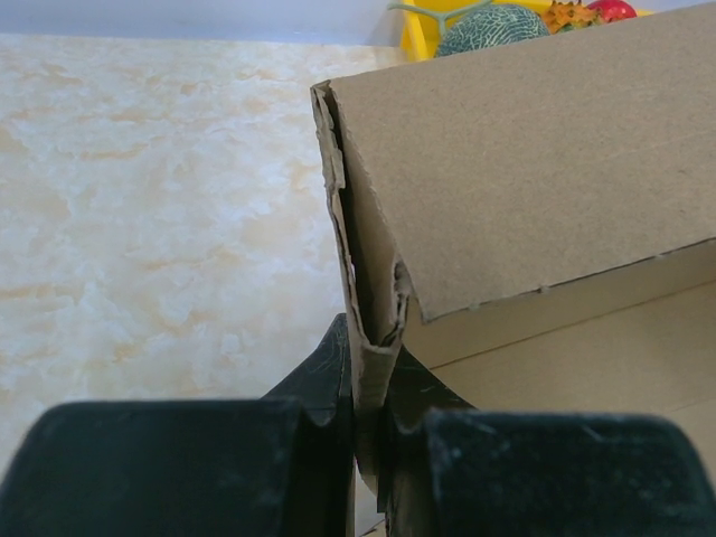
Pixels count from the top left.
Question: Is distance camera to the point at column 90, row 119 smaller than 300 mm?
Answer: No

Question: How far back from the lens is the point at column 496, row 391?
Answer: About 232 mm

Question: From this vantage point, how far off is the point at column 618, row 379?
Answer: About 237 mm

